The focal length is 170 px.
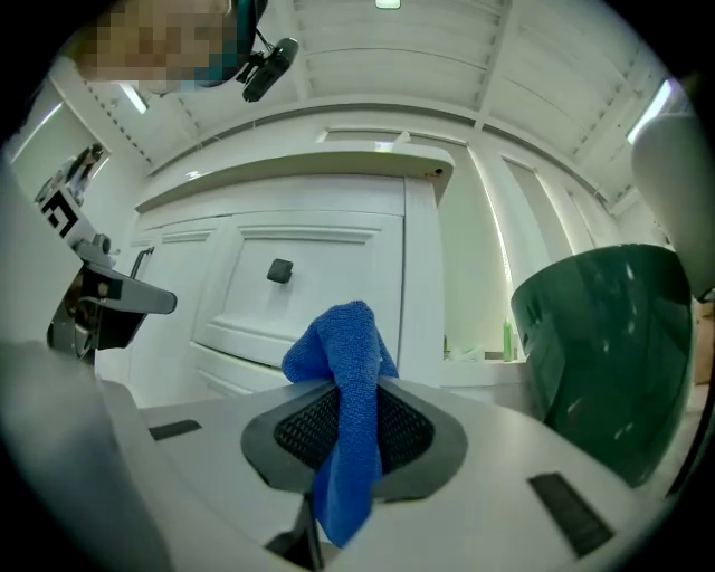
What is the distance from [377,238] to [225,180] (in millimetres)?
369

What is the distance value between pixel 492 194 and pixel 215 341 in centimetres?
191.2

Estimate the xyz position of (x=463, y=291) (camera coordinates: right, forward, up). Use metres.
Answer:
(0.608, 0.882, 0.006)

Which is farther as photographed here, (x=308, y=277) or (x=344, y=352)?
(x=308, y=277)

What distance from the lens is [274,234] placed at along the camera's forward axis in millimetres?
233

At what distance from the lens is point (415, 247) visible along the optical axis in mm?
216

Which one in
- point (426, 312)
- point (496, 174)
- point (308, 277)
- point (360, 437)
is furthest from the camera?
point (496, 174)

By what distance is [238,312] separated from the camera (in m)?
0.204

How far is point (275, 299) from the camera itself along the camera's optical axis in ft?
0.685

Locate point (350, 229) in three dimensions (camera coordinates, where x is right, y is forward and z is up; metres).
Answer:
(-0.010, 0.225, 0.087)

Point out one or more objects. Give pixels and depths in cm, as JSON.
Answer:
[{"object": "blue terry cloth", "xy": [341, 359], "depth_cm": 8.8}]

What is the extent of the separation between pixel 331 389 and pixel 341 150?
32.3 cm

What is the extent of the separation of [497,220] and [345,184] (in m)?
1.446

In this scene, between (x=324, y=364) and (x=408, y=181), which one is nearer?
(x=324, y=364)

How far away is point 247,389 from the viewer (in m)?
0.168

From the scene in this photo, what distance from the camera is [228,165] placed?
0.251 meters

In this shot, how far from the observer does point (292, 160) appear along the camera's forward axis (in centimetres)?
24.6

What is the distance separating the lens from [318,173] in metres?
0.272
